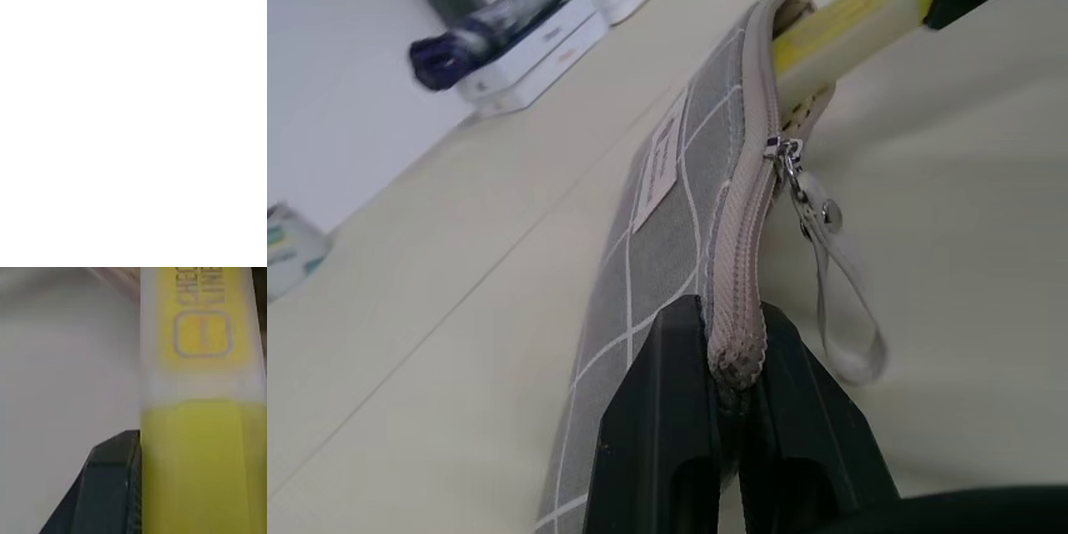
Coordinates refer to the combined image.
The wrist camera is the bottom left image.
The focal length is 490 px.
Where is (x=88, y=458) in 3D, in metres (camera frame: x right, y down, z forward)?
(-0.007, 0.009, 0.080)

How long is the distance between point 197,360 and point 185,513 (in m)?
0.030

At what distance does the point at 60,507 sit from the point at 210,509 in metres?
0.026

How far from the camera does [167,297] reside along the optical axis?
10.3cm

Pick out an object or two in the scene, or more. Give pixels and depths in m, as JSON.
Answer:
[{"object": "highlighter", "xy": [204, 473], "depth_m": 0.085}]

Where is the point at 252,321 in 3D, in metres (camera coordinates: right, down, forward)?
(0.025, -0.017, 0.101)

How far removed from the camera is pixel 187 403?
0.091 m

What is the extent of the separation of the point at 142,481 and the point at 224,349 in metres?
0.031

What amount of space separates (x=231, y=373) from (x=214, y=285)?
0.071 ft

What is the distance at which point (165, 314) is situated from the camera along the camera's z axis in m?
0.102

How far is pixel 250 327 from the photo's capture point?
0.100 meters

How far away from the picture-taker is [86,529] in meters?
0.066

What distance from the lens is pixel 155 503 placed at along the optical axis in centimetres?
8.4

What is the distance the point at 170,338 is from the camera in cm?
9.9

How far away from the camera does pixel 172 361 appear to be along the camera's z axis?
0.096 m
